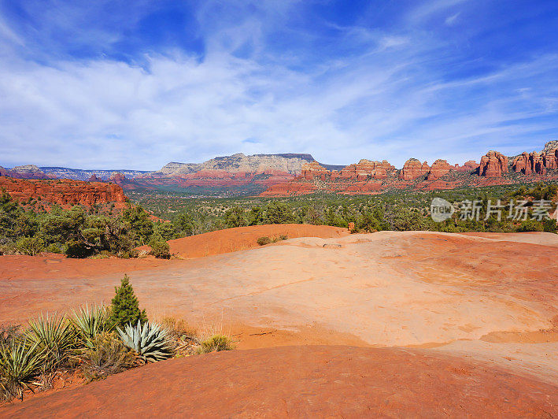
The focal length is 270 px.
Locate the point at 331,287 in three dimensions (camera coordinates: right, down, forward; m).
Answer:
(2.17, 3.19, 11.00)

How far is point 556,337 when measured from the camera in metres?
6.95

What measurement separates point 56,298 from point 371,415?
30.8 feet

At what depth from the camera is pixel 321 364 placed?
15.3 feet

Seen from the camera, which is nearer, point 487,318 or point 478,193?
point 487,318

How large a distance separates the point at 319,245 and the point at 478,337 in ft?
43.8

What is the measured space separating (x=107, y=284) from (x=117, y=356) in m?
6.68

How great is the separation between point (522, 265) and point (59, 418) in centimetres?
1749

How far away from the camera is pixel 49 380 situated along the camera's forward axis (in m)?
4.37

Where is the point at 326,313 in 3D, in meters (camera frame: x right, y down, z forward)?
(1.52, 3.31, 8.60)

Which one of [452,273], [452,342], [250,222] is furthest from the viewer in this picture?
[250,222]

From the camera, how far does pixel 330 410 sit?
121 inches

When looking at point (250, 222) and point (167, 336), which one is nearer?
point (167, 336)

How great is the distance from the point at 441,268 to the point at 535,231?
27.6 meters

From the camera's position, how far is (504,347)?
6393mm

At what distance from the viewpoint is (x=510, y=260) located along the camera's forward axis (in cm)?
1382

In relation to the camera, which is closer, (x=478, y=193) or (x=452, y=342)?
(x=452, y=342)

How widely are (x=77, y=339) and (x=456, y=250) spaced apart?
773 inches

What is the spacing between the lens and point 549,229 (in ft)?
103

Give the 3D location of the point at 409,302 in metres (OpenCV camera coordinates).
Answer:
(4.59, 3.27, 9.36)

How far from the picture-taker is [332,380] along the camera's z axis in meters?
3.91

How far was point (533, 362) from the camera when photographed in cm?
535

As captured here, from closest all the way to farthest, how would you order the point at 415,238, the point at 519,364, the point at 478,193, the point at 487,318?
the point at 519,364 < the point at 487,318 < the point at 415,238 < the point at 478,193
